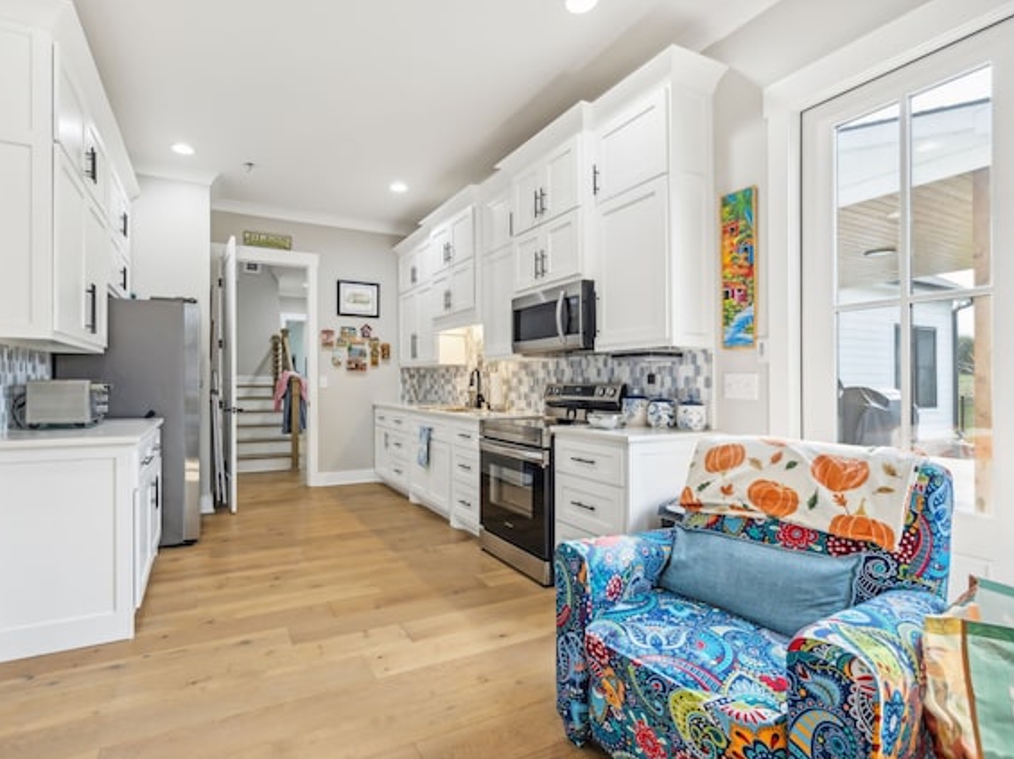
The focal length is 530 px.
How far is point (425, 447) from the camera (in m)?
4.383
